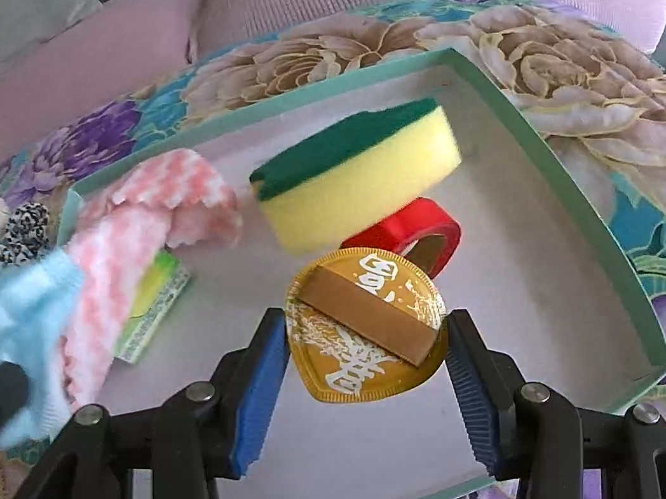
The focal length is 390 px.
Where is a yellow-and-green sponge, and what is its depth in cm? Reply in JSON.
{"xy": [349, 176], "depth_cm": 13.0}
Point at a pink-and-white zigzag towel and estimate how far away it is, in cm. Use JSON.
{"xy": [173, 201], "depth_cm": 18.7}
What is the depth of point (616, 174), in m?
0.19
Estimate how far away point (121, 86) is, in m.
0.39
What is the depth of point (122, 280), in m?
0.16
